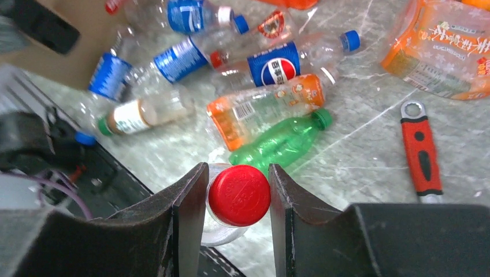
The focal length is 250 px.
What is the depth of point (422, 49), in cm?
32.6
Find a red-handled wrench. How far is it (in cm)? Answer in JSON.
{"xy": [420, 151], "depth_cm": 33.7}
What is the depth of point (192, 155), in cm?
43.4
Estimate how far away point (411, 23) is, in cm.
32.4
